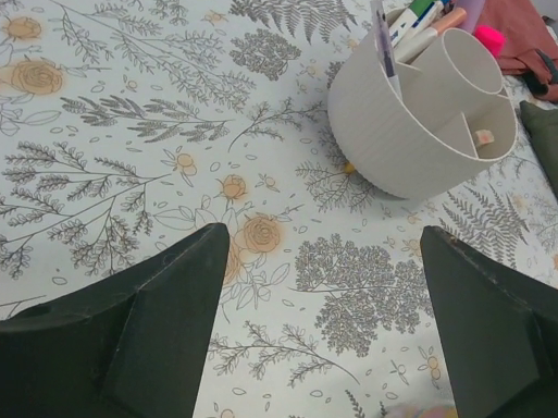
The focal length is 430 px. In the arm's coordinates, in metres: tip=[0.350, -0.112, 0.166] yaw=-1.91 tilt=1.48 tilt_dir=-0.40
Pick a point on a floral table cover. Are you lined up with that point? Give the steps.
Floral table cover: pixel (168, 51)
Spot straight below the gripper: (203, 329)
Error right in the picture ≈ -0.064 m
Error up in the picture ≈ 0.200 m
Picture right, in the arm's axes = (cos(yaw), sin(yaw)) = (cos(-1.91), sin(-1.91)) = (-0.333, -0.943)
Picture up, in the arm's axes = (-sin(yaw), cos(yaw)) = (0.943, -0.333)
Move = error right × picture right + error up × picture up = -0.064 × (-0.333, -0.943) + 0.200 × (0.943, -0.333) = (0.210, -0.006) m
New position = tip + move = (0.350, -0.112) + (0.210, -0.006) = (0.560, -0.118) m
Distance to move = √(0.210² + (-0.006)²) = 0.210 m
Lined up (within 0.02 m)? 0.210 ≥ 0.02, so no
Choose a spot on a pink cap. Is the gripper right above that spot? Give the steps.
Pink cap: pixel (486, 35)
Spot straight below the gripper: (203, 329)
Error right in the picture ≈ 0.153 m
Error up in the picture ≈ 0.218 m
Picture right, in the arm's axes = (cos(yaw), sin(yaw)) = (cos(-1.91), sin(-1.91)) = (-0.333, -0.943)
Picture up, in the arm's axes = (-sin(yaw), cos(yaw)) = (0.943, -0.333)
Move = error right × picture right + error up × picture up = 0.153 × (-0.333, -0.943) + 0.218 × (0.943, -0.333) = (0.155, -0.217) m
New position = tip + move = (0.350, -0.112) + (0.155, -0.217) = (0.505, -0.329) m
Distance to move = √(0.155² + (-0.217)²) = 0.267 m
Lined up (within 0.02 m)? 0.267 ≥ 0.02, so no
